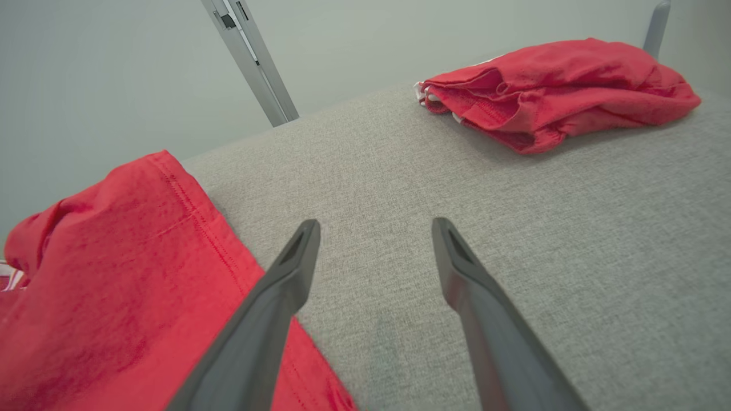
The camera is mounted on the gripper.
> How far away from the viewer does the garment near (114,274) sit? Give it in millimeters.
171 millimetres
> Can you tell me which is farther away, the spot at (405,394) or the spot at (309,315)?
the spot at (309,315)
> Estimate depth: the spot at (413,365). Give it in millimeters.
126 millimetres
